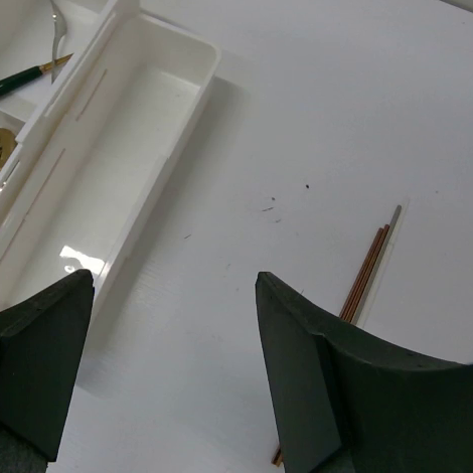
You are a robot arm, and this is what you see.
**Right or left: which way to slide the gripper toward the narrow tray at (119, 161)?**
Left.

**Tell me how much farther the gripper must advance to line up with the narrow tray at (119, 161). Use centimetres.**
22 cm.

